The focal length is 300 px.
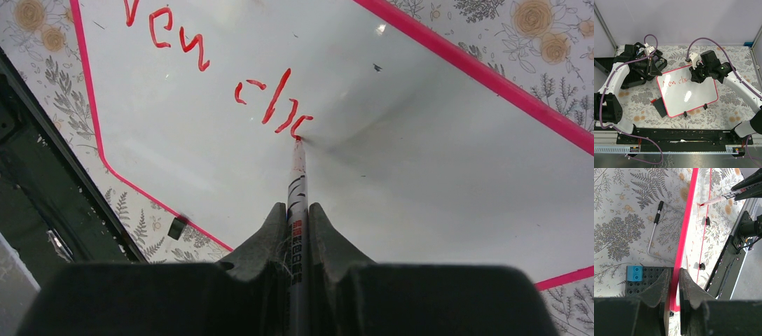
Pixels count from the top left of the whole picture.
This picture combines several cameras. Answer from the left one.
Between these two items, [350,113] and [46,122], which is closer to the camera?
[350,113]

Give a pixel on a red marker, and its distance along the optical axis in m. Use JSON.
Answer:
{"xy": [297, 197], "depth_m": 0.139}

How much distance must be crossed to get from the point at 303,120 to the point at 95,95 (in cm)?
18.7

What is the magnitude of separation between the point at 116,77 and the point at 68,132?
0.671 feet

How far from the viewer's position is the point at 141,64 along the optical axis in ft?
0.685

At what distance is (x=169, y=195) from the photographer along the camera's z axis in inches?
12.08

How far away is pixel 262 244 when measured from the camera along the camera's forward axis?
0.090 meters

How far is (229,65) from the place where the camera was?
18.1 cm

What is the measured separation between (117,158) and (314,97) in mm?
232

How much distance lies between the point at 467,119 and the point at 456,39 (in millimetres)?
235

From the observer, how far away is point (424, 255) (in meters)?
0.218

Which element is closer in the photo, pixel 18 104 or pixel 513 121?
pixel 513 121

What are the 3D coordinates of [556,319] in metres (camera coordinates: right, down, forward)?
(0.290, 0.168, 0.340)

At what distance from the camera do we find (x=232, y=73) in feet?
0.602

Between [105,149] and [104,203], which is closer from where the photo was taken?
[105,149]

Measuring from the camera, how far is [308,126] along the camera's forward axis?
18.8cm

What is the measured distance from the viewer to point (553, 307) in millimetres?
340

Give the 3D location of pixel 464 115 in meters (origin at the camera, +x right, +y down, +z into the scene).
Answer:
(0.079, -0.027, 0.145)
